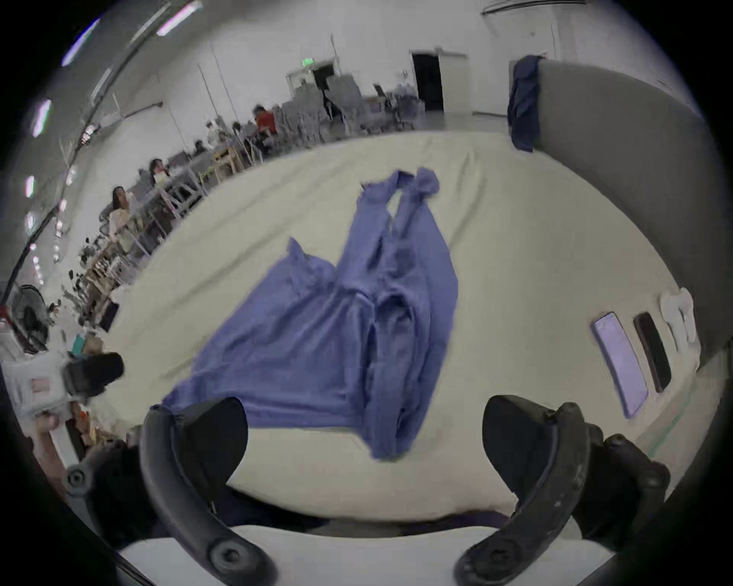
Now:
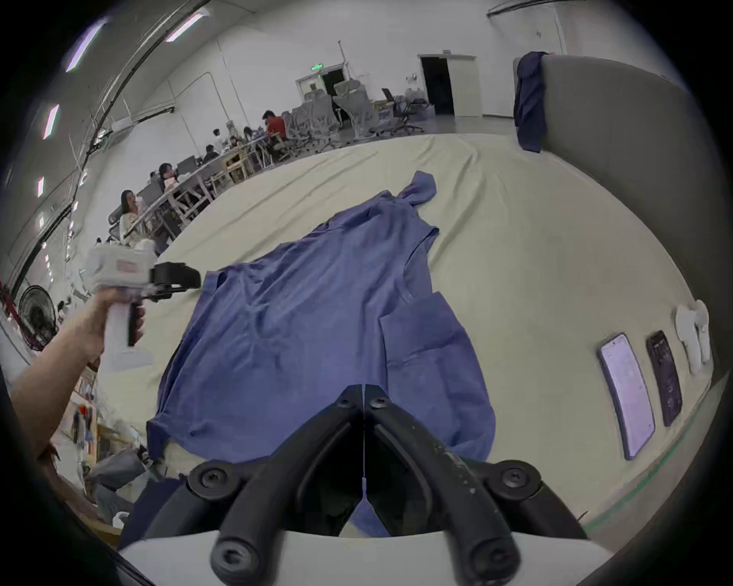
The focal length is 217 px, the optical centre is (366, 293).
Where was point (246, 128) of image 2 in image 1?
[235, 123]
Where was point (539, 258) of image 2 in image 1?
[536, 250]
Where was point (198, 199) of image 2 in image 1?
[191, 194]
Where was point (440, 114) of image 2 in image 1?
[430, 110]
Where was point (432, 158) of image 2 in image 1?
[431, 155]
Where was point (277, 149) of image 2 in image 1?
[266, 144]
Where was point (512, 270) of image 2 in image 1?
[513, 260]
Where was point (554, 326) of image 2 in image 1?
[552, 308]
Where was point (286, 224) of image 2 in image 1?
[292, 217]
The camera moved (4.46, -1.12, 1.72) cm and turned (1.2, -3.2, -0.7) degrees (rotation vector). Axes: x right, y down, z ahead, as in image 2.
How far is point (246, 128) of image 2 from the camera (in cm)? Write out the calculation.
Match in image 1: (235, 123)
Lens distortion: too large to triangulate
Depth by eye: about 434.7 cm
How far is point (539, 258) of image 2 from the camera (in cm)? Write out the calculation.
Match in image 1: (536, 250)
Lens distortion: too large to triangulate
Depth by eye: about 27.4 cm
